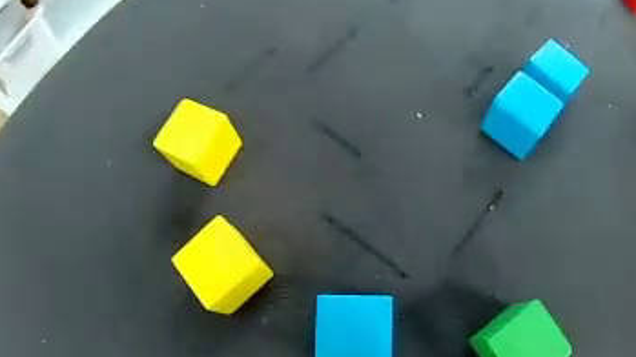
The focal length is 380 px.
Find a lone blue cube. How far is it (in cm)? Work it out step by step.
Location: (356, 332)
Edges: (316, 332), (394, 332)
Apparent size = 394 - 316 = 78 px
Real size ~ 3.1 cm
Depth = focal length * real size / apparent size = 380 * 3.1 / 78 = 15.1 cm
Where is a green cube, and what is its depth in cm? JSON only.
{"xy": [520, 337], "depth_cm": 14.3}
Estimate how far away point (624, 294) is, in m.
0.176
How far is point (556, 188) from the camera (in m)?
0.192
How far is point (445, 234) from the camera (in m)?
0.186
